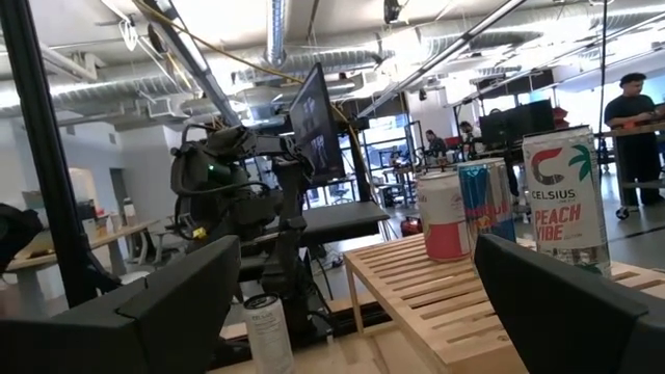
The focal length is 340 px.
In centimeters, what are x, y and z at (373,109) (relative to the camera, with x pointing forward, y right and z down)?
(534.9, 68.9, -126.0)

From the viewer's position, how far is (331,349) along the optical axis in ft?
2.017

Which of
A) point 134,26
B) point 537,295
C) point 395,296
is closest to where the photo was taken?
point 537,295

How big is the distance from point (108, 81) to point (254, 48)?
1824 millimetres

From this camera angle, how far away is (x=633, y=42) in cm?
460.6

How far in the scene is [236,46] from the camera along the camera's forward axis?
4227 mm

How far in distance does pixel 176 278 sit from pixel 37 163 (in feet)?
2.225

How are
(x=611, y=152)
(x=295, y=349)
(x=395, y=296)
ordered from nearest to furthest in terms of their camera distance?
(x=395, y=296) → (x=295, y=349) → (x=611, y=152)

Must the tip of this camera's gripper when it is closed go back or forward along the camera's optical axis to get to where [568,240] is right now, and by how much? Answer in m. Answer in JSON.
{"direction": "forward", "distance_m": 0.195}

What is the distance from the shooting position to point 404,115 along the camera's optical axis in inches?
210.66

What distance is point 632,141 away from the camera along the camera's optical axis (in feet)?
11.348

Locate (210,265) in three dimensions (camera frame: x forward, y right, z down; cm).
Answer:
(8.5, -3.0, 1.9)

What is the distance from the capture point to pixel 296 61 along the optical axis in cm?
450.8

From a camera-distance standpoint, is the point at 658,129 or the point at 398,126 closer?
the point at 658,129

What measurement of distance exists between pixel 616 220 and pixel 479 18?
9.919 feet

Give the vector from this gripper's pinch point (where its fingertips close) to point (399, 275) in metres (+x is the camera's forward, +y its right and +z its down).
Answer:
(0.347, 0.084, 0.100)

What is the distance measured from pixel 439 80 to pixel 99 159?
17.259 ft

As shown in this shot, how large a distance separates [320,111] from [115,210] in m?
2.841

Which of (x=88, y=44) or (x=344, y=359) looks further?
(x=88, y=44)

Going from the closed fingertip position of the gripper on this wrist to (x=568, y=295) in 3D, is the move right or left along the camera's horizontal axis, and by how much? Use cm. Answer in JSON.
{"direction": "right", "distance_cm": 4.0}

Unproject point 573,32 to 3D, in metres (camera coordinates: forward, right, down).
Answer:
(4.709, 3.444, -2.213)

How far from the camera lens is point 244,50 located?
4.258 meters

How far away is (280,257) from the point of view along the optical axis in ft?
2.028

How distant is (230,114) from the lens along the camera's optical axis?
495.3 centimetres

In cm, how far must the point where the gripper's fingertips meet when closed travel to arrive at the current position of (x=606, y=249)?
30.9

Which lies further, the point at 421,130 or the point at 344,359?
the point at 421,130

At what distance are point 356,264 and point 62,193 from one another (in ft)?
1.710
